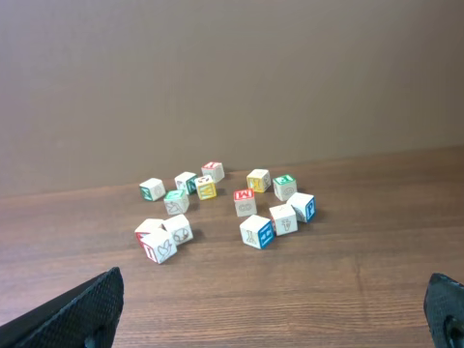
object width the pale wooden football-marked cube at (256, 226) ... 4.7 cm.
